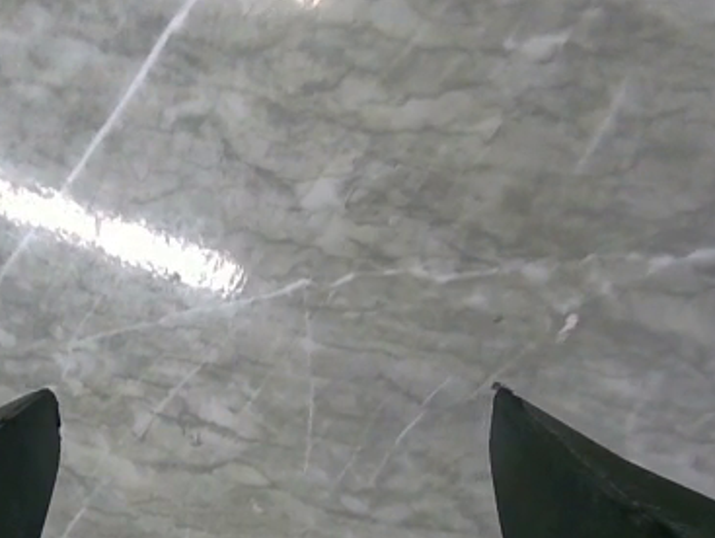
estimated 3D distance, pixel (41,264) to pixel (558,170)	17.6 cm
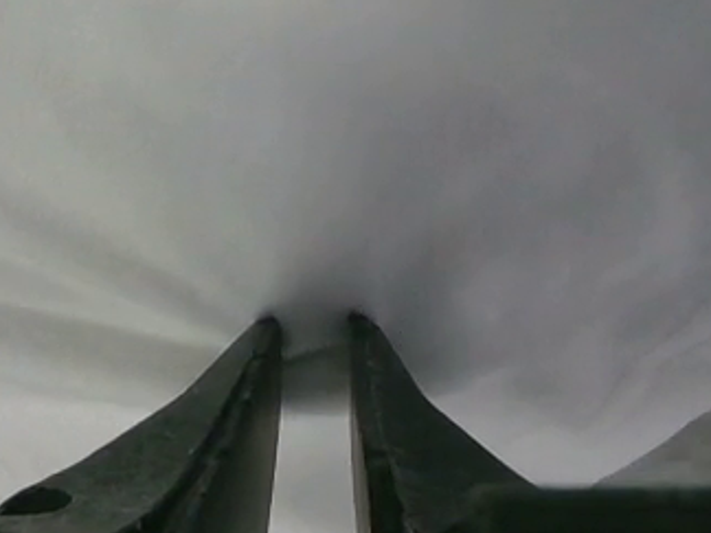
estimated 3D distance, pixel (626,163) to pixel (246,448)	7.0 cm
